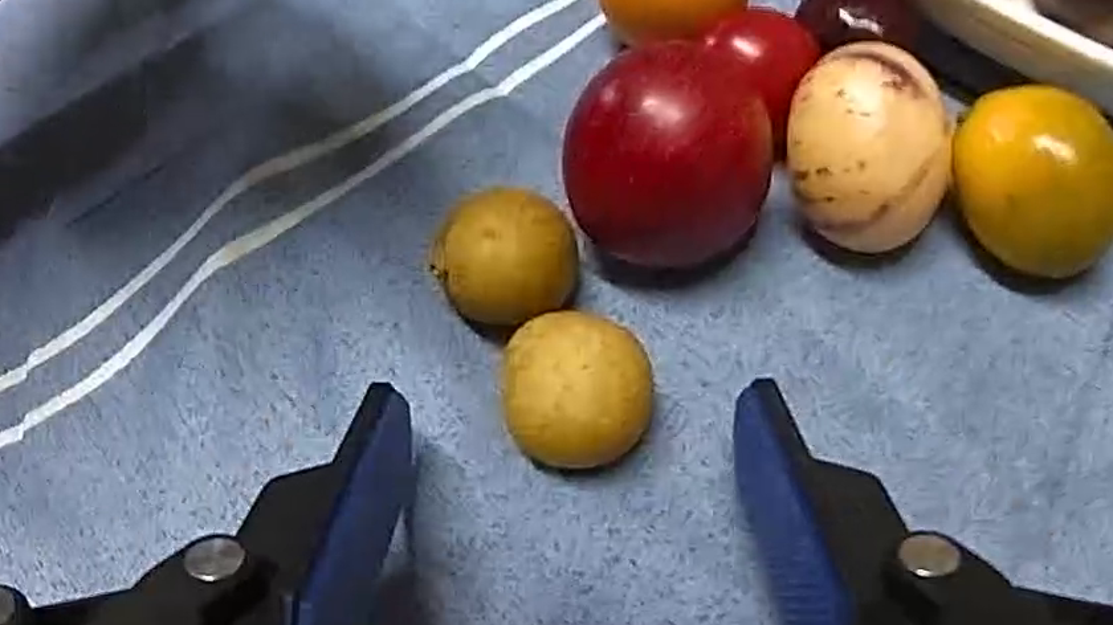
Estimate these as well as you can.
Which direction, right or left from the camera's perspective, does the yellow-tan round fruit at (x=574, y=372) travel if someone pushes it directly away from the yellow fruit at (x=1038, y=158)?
left
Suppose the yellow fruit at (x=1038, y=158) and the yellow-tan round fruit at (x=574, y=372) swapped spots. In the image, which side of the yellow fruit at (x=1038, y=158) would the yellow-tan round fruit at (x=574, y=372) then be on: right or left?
right
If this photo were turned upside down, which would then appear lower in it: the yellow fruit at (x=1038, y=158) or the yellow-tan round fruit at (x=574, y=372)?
the yellow fruit
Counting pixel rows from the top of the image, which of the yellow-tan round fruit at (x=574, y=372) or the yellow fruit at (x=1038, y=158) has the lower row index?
the yellow fruit
